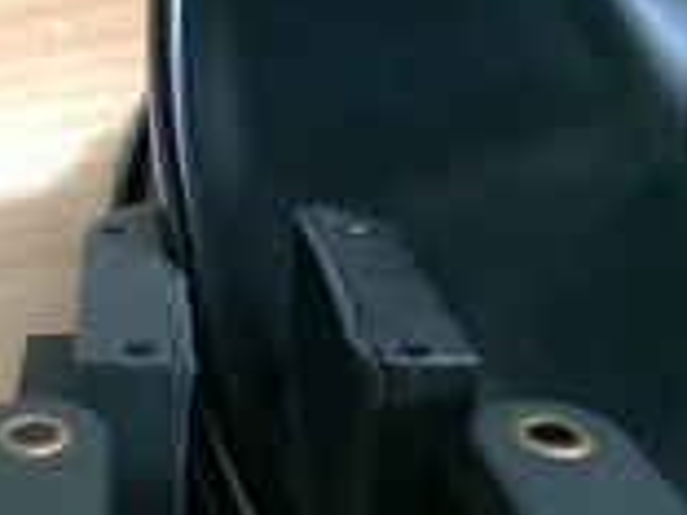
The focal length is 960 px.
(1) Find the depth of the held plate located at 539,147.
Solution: It's 206mm away.
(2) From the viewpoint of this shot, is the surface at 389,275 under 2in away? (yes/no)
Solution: No
